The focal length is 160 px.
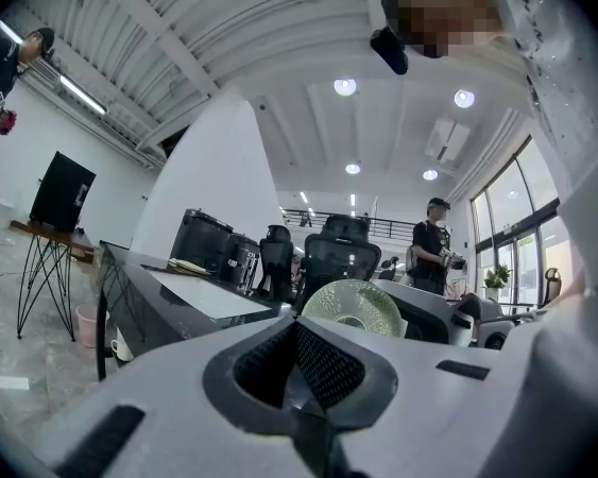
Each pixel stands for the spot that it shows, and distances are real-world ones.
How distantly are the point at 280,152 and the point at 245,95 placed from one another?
5.052 metres

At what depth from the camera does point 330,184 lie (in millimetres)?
6722

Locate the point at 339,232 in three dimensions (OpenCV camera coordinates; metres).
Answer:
(0.264, -0.045, 1.032)

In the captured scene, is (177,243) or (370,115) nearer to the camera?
(177,243)

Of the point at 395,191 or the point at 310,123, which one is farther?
the point at 395,191

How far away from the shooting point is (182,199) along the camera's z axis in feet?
3.887

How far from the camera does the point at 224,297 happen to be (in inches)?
18.07

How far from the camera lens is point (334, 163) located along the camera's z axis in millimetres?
5966

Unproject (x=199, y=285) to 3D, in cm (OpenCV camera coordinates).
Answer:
(-35.2, 16.4, 50.0)

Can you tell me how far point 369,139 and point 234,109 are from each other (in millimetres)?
4892

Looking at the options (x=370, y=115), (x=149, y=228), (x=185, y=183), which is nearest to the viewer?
(x=149, y=228)

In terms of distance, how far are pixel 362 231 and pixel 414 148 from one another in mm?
5646

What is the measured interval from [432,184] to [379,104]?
3883 millimetres

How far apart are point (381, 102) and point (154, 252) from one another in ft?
18.863

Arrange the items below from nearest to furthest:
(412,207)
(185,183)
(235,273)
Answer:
(185,183), (235,273), (412,207)

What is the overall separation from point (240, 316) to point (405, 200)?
773.8 cm

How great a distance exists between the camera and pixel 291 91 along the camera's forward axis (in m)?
3.711

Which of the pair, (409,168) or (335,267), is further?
(409,168)

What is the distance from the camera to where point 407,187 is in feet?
18.845

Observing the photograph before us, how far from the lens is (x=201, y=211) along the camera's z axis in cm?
144.8

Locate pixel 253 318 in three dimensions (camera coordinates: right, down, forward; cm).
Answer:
(-11.0, 19.2, 35.7)

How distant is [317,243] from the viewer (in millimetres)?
1078

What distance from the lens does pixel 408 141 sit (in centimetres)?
421.5
